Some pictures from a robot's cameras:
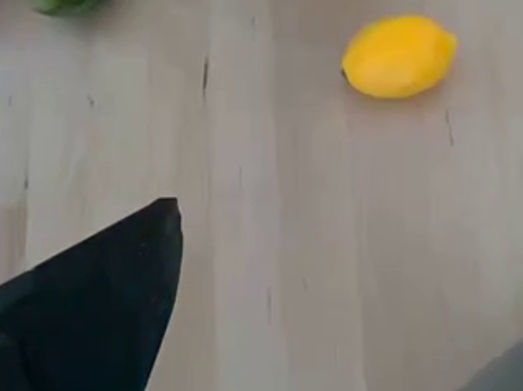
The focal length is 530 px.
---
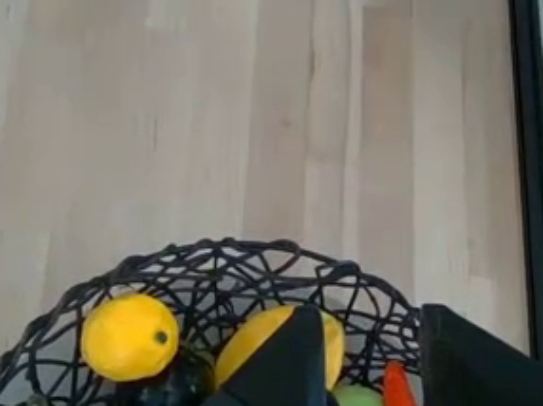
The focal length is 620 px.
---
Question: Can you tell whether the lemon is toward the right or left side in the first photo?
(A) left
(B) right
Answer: (B) right

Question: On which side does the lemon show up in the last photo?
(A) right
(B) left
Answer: (B) left

